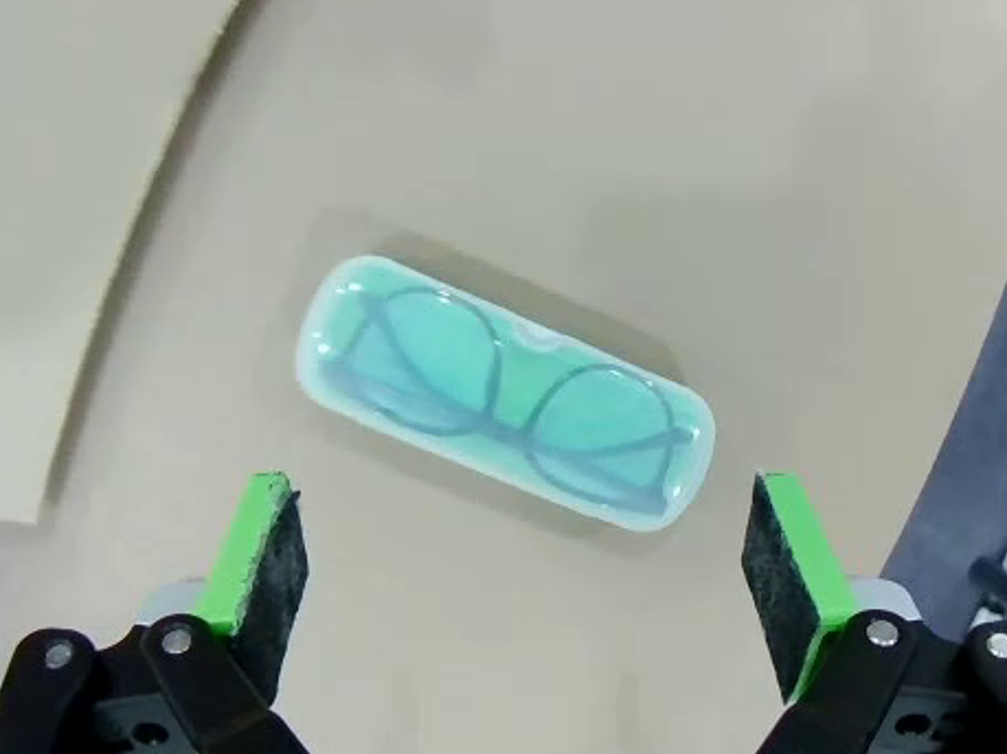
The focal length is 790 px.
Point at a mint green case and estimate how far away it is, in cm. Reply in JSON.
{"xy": [507, 421], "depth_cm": 28.7}
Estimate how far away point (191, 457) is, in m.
0.301
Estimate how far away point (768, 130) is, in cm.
31.8
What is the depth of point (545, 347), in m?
0.290
